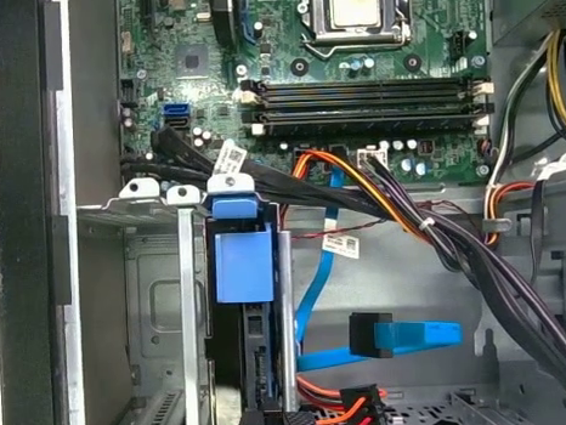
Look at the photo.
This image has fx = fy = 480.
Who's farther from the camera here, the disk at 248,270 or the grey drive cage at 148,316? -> The grey drive cage, by depth.
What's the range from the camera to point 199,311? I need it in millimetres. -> 183 mm from the camera.
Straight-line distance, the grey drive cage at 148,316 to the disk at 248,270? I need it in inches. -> Best guess: 6.7 in.
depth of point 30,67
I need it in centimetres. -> That's 16.3 cm.
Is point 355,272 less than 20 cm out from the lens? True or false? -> False.
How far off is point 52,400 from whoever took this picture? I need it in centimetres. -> About 15.6 cm.
